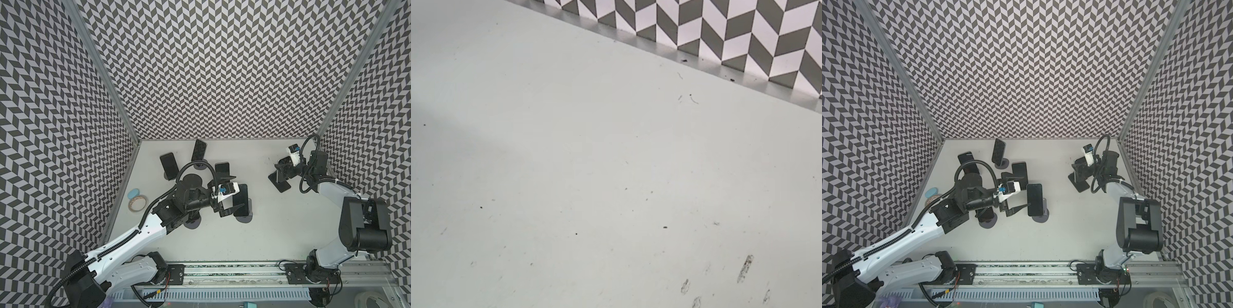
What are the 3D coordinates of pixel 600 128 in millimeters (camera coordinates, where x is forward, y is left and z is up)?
(356, 10, 17)

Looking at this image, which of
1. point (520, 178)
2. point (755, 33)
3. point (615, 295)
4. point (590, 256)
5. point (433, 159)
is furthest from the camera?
point (755, 33)

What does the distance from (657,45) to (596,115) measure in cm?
13.3

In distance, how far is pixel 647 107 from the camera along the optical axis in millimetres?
370

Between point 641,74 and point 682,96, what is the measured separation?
0.048 m

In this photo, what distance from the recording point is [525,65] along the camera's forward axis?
0.421 metres

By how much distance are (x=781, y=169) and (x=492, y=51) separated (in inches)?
11.76

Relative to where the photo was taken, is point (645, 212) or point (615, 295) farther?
point (645, 212)

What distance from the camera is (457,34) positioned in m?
0.465

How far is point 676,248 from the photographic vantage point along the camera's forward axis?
0.272 meters

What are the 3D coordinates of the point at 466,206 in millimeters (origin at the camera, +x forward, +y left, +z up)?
(314, 109, -39)

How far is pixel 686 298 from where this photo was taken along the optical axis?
24.7cm

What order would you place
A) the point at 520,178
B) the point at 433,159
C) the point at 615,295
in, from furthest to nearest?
the point at 433,159 > the point at 520,178 > the point at 615,295

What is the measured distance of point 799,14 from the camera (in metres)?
0.352

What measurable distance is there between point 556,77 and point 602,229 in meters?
0.171

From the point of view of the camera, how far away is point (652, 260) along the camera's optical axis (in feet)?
0.878

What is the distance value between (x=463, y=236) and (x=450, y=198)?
3.8 centimetres

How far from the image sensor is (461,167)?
33.9cm

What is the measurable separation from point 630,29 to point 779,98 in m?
0.173

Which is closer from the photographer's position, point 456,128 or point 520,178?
point 520,178

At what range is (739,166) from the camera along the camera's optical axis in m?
0.316

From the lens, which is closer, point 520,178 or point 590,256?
point 590,256

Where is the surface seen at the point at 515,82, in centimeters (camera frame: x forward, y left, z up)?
(40.6, 9.0, 5.8)
